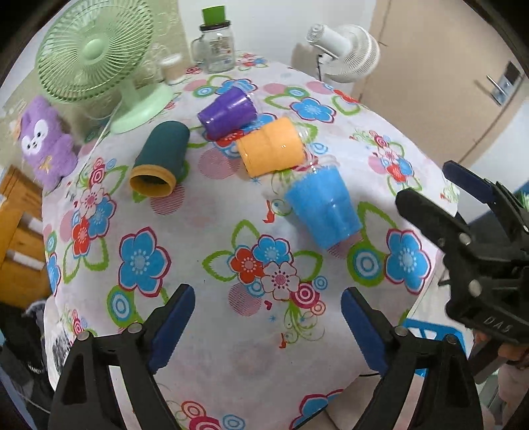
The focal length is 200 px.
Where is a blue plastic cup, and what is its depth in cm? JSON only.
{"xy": [318, 197], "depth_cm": 18.8}
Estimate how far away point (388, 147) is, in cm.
29.2
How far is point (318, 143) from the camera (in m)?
0.288
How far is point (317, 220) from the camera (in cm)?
19.7
